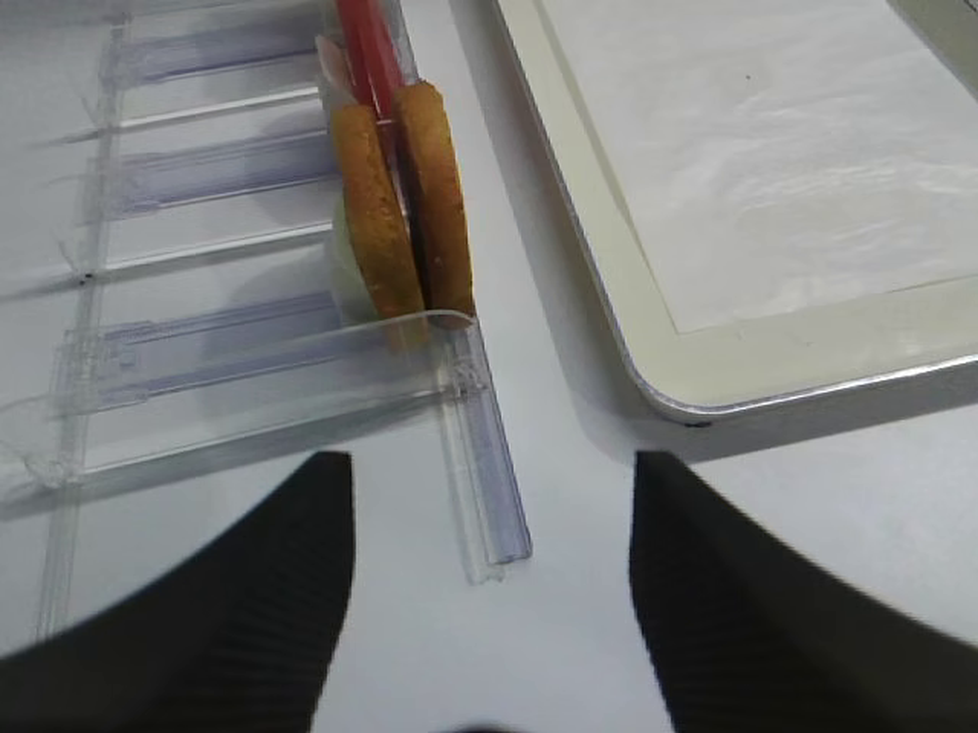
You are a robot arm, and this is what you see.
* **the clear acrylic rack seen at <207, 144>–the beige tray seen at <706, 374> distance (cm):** 29
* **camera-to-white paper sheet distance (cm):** 38
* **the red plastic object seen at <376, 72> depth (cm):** 33
